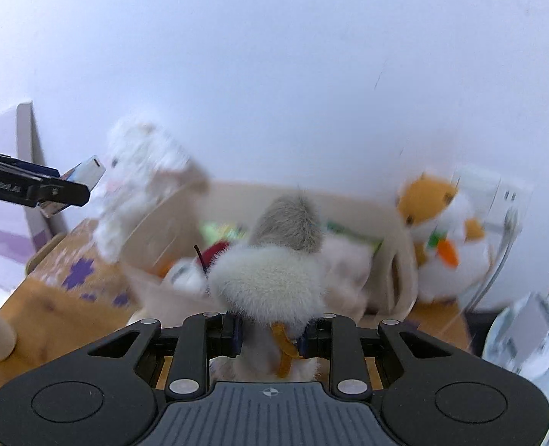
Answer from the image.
| the beige basket at <394, 214> vs the furry grey-and-white toy at <272, 275> nearer camera | The furry grey-and-white toy |
| the point at <145, 204> z distance from camera | 34.7 centimeters |
| the point at <166, 166> z-depth | 34.0 centimeters |
| nearer of the point at <391, 333> and the point at <110, 301> | The point at <391, 333> |
